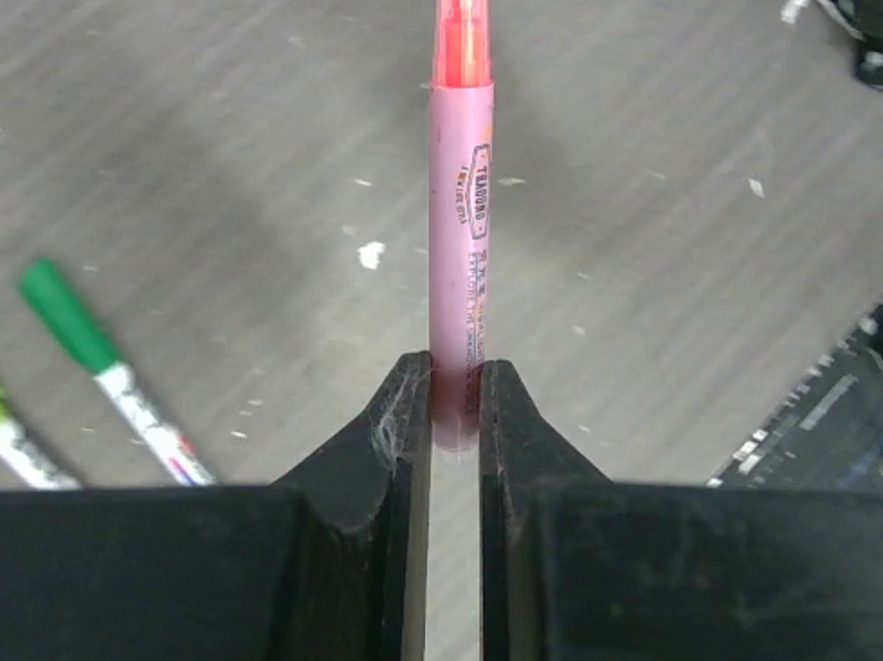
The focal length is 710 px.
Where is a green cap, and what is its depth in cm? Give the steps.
Position in the image: (44, 287)
Endpoints: (29, 268), (105, 369)
Size in pixels = sqrt((105 - 29)^2 + (369 - 268)^2) = 126 px
True size ≈ 4.0 cm
Depth = focal length * true size / size in pixels = 710 * 4.0 / 126 = 22.5 cm
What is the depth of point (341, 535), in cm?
5.0
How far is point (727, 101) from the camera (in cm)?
31.7
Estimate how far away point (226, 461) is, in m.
0.260
